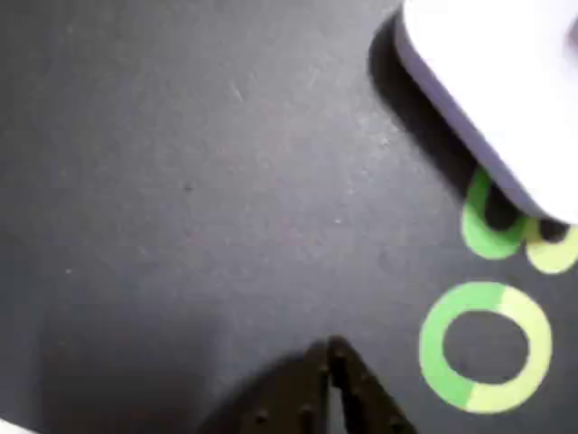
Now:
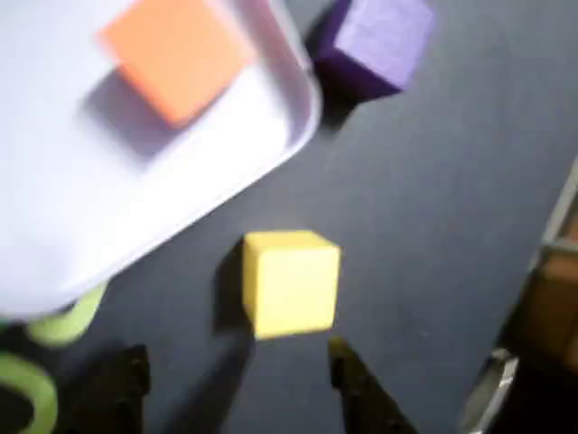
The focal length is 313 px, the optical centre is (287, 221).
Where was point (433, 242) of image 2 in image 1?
out of view
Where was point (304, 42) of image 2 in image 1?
out of view
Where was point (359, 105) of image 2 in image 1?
out of view
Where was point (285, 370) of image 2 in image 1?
out of view
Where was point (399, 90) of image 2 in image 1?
out of view
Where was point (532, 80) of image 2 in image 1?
out of view
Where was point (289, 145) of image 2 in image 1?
out of view
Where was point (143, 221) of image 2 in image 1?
out of view
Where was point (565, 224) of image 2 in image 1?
out of view
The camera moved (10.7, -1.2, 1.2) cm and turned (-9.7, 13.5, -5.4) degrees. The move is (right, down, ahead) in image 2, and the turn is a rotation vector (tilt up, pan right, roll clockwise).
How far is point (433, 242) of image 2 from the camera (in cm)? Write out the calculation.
Same point in image 1: out of view, so can't triangulate
Estimated depth: about 12.8 cm
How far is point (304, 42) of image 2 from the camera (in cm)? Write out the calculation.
Same point in image 1: out of view, so can't triangulate
Estimated depth: about 9.6 cm
